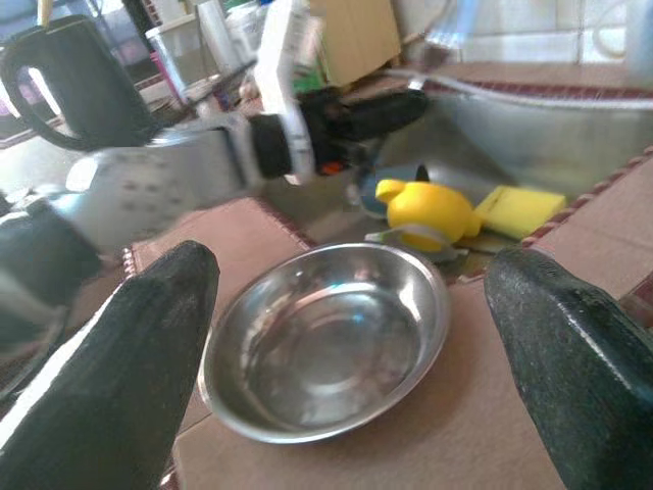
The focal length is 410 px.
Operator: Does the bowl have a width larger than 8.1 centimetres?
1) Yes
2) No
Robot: 1
